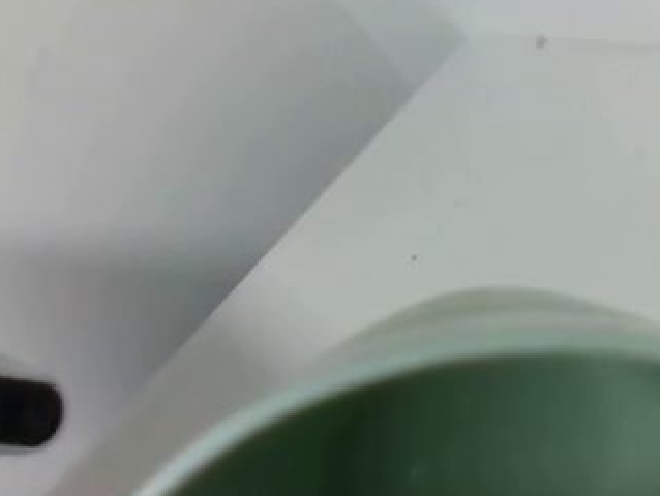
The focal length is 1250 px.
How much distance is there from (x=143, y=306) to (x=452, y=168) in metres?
0.377

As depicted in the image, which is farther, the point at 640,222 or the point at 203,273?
the point at 203,273

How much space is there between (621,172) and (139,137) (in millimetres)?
528

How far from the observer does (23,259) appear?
120.4cm

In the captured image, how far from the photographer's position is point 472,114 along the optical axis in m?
1.118

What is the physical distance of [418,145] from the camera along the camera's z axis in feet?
3.788

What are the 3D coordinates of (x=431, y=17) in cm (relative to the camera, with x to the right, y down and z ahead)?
(9.7, -22.1, 119.5)

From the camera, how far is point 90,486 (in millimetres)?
1143

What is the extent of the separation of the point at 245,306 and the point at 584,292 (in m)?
0.447

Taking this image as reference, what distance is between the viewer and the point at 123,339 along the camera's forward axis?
127.0 cm

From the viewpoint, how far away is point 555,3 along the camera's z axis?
999 mm

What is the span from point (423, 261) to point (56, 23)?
42.6 cm

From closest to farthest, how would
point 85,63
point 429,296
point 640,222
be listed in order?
point 640,222 < point 429,296 < point 85,63

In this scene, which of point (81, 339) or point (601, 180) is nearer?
point (601, 180)

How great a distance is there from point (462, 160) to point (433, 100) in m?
0.147

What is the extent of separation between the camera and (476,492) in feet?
0.626

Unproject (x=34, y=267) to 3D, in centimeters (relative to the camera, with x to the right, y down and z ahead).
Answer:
(-28.3, 1.9, 121.0)

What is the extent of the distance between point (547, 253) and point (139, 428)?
46.2 cm

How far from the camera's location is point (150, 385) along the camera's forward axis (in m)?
1.206

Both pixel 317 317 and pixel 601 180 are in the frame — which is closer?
pixel 601 180

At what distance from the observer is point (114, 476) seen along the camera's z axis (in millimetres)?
1121

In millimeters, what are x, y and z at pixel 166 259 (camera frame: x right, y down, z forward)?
(-165, 12, 1271)

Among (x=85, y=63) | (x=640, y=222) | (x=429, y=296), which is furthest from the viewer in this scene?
(x=85, y=63)
